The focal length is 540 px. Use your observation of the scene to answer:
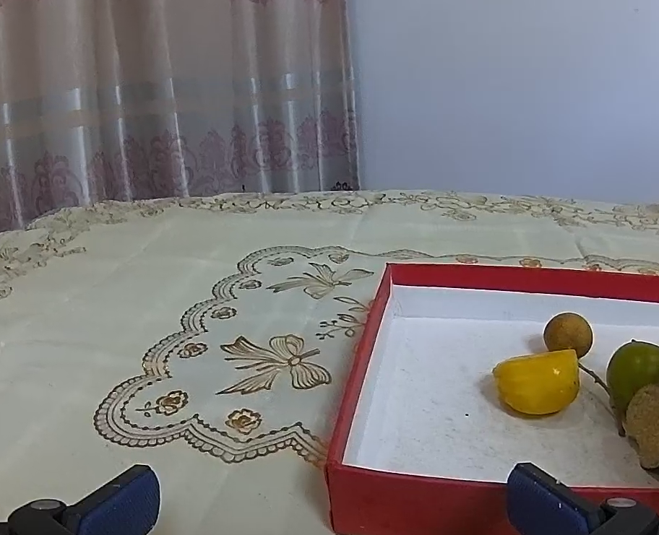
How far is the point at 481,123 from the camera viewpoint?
4.070ft

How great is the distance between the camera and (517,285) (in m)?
0.32

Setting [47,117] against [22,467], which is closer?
[22,467]

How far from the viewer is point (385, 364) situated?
284mm

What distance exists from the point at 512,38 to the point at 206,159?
74.3 centimetres

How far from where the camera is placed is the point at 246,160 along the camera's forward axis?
121.8cm

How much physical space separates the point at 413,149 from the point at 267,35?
1.518 feet

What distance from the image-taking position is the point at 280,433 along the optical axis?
234 millimetres

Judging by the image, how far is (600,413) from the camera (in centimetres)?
22.8

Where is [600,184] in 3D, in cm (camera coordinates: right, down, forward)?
(62.4, -20.9, 114.0)

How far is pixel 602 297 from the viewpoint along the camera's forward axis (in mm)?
310

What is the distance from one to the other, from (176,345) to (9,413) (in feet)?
0.36

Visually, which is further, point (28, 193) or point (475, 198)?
point (28, 193)

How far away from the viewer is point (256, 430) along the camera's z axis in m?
0.24

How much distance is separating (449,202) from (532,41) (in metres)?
0.75

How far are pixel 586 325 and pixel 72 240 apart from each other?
0.53 metres

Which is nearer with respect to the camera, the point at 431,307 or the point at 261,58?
the point at 431,307

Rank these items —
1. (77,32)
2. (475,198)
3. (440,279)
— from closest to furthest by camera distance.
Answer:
(440,279) < (475,198) < (77,32)

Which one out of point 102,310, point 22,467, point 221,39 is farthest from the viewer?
point 221,39

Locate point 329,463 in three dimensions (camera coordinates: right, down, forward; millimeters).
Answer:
(0, 63, 165)

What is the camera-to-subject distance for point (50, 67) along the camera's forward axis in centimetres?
80.2

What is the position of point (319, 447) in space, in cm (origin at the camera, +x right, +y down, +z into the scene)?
(-0.4, 7.7, 22.3)

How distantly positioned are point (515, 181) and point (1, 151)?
1097 mm
